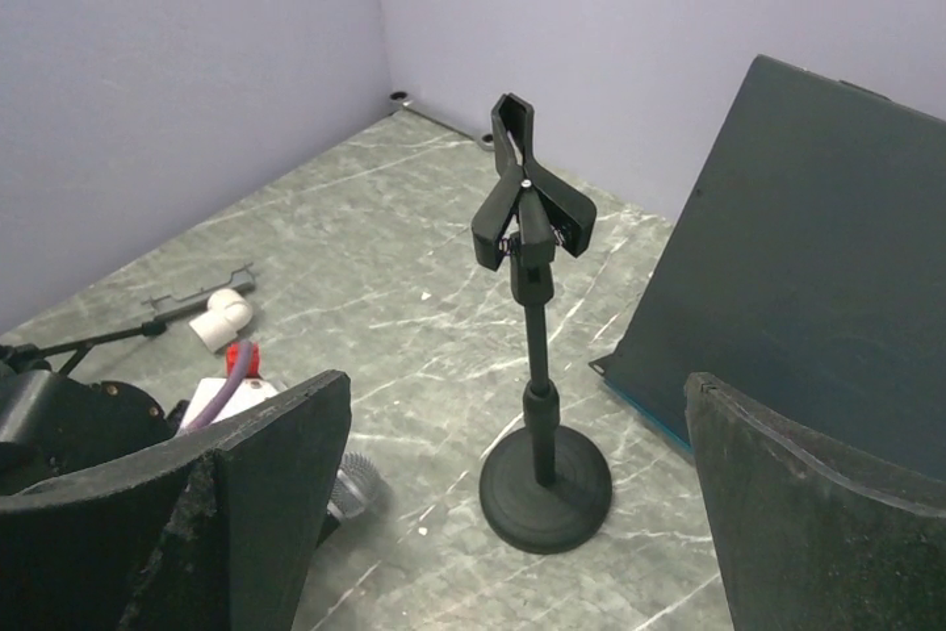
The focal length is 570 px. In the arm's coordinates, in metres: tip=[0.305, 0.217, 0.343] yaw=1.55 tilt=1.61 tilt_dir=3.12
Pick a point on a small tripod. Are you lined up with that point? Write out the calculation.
Small tripod: pixel (544, 506)
Where the gripper would land if lowered vertically: below the picture
Offset right in the picture ~ -0.003 m
Offset up in the picture ~ 0.104 m
Picture right, in the arm's axes = (cos(yaw), sin(yaw)) = (cos(1.55), sin(1.55)) = (0.021, 1.000)
Picture up, in the arm's axes = (-sin(yaw), cos(yaw)) = (-1.000, 0.021)
Move = offset right * picture right + offset up * picture up = -0.003 * (0.021, 1.000) + 0.104 * (-1.000, 0.021) = (-0.104, -0.001) m
Target = tip + move = (0.305, 0.217) + (-0.104, -0.001) = (0.201, 0.216) m
Length of the move = sqrt((-0.104)**2 + (-0.001)**2) = 0.104 m
Lined up (within 0.02 m)? 0.104 >= 0.02, so no
